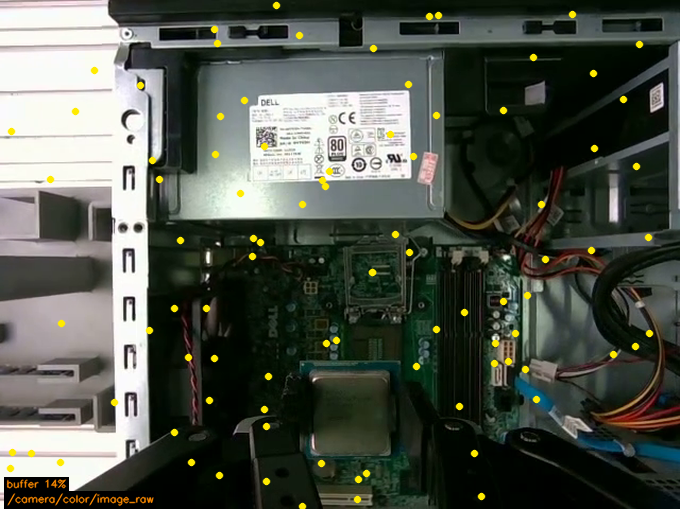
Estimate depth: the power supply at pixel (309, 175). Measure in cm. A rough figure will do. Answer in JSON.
{"estimate_cm": 20}
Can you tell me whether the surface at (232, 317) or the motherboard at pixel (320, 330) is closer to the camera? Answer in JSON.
{"estimate": "surface at (232, 317)"}
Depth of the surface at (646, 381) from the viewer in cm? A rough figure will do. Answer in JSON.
{"estimate_cm": 35}
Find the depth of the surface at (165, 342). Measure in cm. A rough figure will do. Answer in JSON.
{"estimate_cm": 20}
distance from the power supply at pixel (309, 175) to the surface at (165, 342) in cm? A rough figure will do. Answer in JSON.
{"estimate_cm": 11}
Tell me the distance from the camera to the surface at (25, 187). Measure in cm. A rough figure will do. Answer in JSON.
{"estimate_cm": 37}
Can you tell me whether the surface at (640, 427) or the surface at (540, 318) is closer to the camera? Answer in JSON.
{"estimate": "surface at (640, 427)"}
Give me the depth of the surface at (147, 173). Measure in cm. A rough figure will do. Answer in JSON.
{"estimate_cm": 19}
